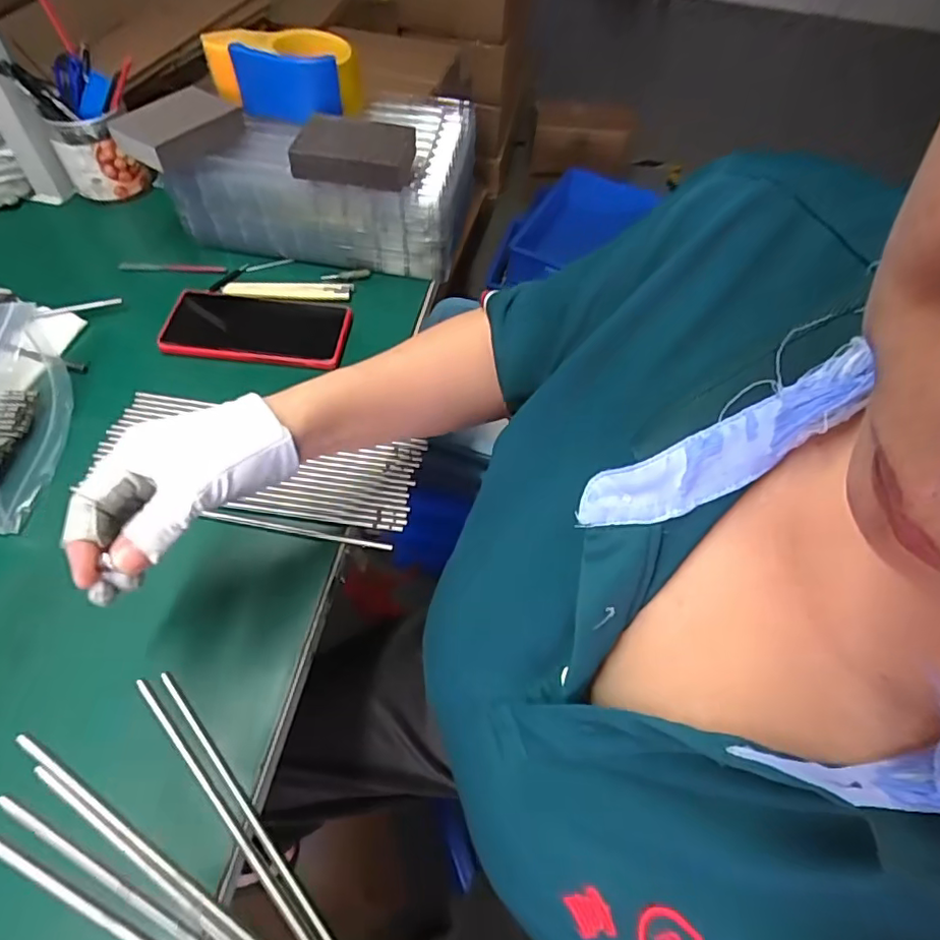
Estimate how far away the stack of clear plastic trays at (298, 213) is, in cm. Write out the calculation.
Opposite edges: (162, 182), (475, 182)
Real span: about 32.9 cm
Span in pixels = 475 - 162 = 313 px
Focal length: about 590 px
Distance from the camera = focal length * real span / span in pixels = 590 * 32.9 / 313 = 62.0 cm
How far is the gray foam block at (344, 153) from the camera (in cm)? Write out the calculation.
Opposite edges: (291, 142), (414, 159)
Real span: about 11.5 cm
Span in pixels = sqrt((414 - 291)^2 + (159 - 142)^2) = 124 px
Distance from the camera = focal length * real span / span in pixels = 590 * 11.5 / 124 = 54.7 cm
